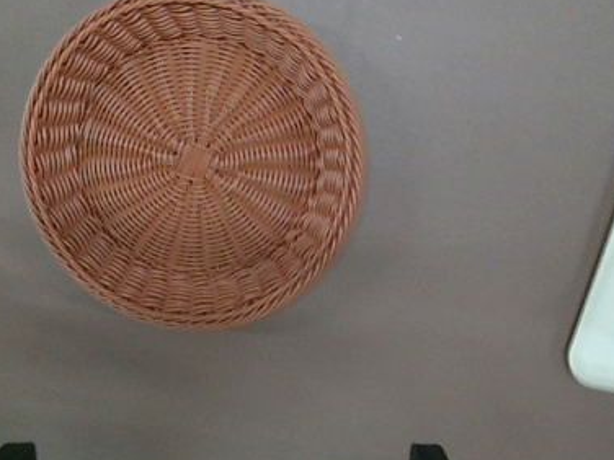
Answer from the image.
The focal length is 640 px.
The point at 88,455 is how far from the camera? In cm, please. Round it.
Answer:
I'd estimate 65 cm.
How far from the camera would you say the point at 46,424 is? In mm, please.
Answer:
Somewhere near 638 mm.
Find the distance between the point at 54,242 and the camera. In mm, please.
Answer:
Around 549 mm.
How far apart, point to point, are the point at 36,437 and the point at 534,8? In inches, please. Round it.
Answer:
My estimate is 25 in.
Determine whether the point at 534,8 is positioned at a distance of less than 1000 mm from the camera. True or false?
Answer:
True.
